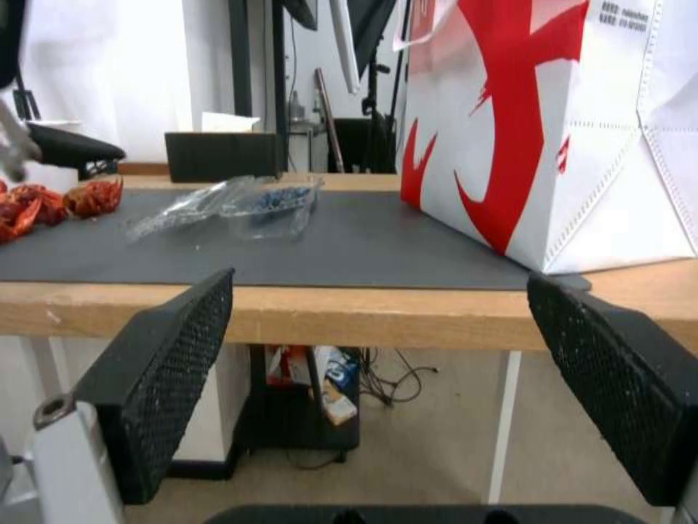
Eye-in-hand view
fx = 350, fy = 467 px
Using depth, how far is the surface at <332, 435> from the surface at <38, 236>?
1023 mm.

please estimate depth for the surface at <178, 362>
86 mm.

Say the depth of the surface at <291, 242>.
418 mm.

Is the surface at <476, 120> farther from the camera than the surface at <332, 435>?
Nope.

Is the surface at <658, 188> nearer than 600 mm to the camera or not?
Yep.

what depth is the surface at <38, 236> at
406 mm.

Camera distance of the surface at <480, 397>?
1566 mm.

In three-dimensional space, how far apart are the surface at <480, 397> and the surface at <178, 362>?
1661 mm.

